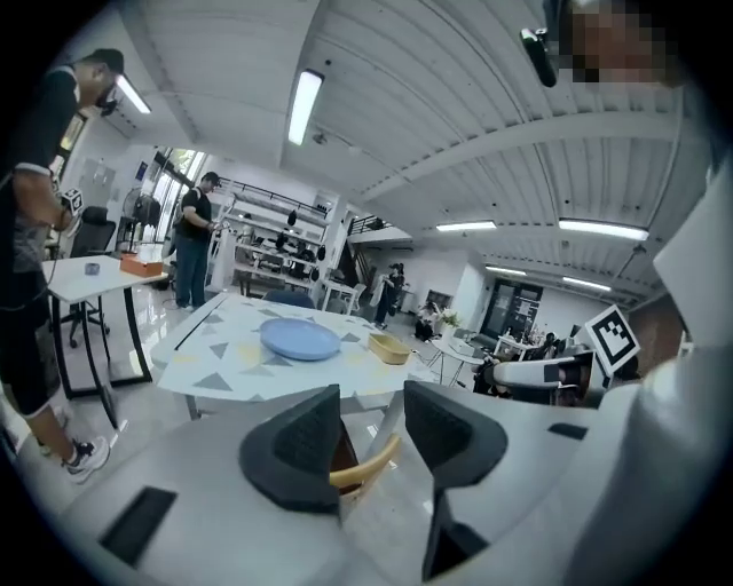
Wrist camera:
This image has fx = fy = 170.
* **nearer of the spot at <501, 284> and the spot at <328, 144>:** spot at <328, 144>
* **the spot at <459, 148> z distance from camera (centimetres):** 147
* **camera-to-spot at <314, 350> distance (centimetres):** 44
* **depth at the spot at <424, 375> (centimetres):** 53
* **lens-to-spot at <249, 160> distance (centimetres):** 243
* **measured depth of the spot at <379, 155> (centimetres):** 216
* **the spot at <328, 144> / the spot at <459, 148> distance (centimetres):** 194
